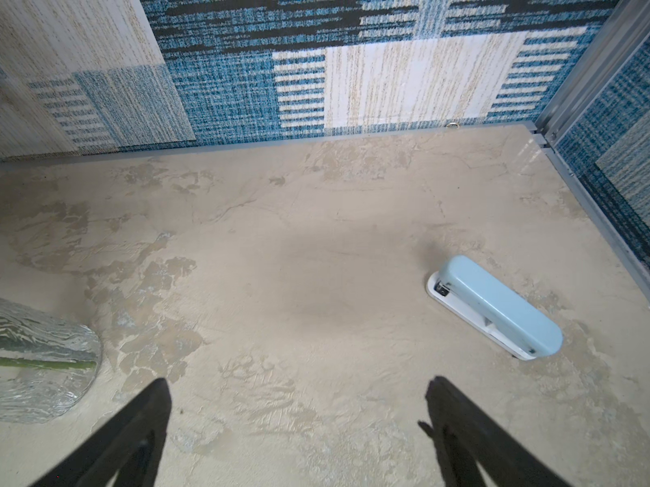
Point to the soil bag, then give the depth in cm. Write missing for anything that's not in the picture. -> missing
At which pixel can you see a stapler, and how far away, in cm? Write missing for anything that's not in the picture. -> (499, 307), 23.7 centimetres
